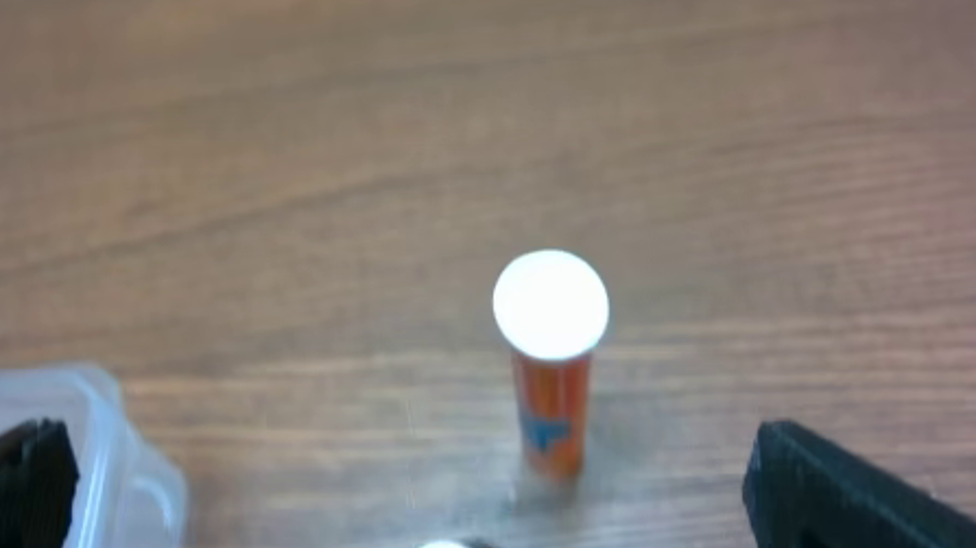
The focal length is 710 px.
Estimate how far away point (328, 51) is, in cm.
52.3
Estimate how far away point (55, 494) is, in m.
0.092
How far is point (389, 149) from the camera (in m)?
0.452
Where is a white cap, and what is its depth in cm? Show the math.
Location: (549, 291)
Opposite edges: (494, 305), (608, 305)
Span in pixels = 608 - 494 = 114 px
Physical span ≈ 3.5 cm
Depth = focal length × physical span / span in pixels = 710 × 3.5 / 114 = 21.8 cm
